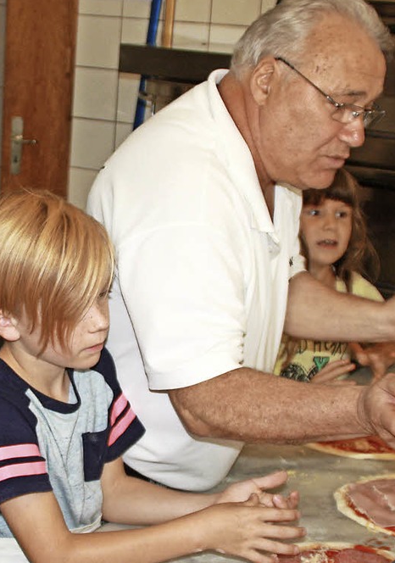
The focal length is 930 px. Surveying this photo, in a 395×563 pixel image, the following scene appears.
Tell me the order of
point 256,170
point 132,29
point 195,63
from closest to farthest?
1. point 256,170
2. point 195,63
3. point 132,29

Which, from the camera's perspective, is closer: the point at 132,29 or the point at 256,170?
the point at 256,170

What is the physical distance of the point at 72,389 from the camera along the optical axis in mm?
1426

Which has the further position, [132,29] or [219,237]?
[132,29]

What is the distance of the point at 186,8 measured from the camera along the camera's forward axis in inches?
145

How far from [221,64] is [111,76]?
1.27m

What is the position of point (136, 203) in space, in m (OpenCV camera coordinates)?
(-0.09, -0.12, 1.44)

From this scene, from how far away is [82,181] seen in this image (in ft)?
13.2

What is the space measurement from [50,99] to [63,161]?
0.87 feet

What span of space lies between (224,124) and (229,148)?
0.16ft

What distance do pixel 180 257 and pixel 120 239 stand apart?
0.37 feet

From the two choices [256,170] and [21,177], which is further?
[21,177]

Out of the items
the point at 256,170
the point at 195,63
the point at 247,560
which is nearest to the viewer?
the point at 247,560

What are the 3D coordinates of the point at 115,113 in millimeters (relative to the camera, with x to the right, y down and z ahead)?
(-340, -699, 3912)

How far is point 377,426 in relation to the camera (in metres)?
1.26

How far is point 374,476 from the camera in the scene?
67.1 inches

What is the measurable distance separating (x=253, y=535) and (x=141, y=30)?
2930 millimetres

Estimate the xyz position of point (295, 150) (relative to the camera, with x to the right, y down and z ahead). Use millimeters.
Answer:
(166, -221, 1582)

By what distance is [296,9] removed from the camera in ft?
4.99

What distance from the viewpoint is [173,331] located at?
1364 mm

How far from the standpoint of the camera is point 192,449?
61.3 inches

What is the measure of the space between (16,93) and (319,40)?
8.92 feet

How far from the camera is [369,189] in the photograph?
2711 millimetres
